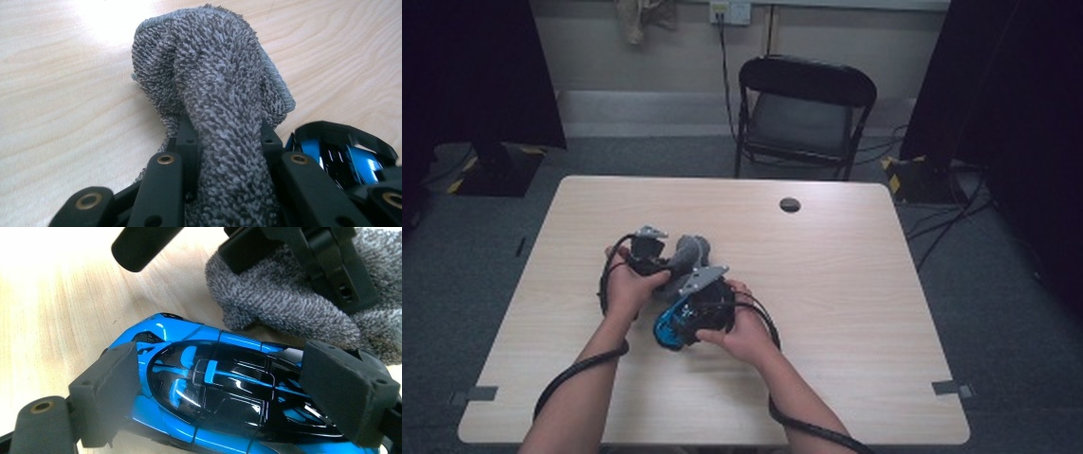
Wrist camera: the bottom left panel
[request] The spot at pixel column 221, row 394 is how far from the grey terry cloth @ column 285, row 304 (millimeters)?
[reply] It comes to 59 millimeters.
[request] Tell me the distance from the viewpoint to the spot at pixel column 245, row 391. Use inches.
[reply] Estimated at 3.9 inches.
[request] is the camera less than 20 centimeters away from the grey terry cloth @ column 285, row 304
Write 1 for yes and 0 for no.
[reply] 1
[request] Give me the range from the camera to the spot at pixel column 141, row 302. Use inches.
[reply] Somewhere near 6.2 inches.
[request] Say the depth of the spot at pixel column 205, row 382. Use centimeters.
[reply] The camera is 10.1 centimeters from the spot at pixel column 205, row 382.
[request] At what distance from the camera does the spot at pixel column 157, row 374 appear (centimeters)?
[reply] Roughly 9.7 centimeters from the viewpoint.
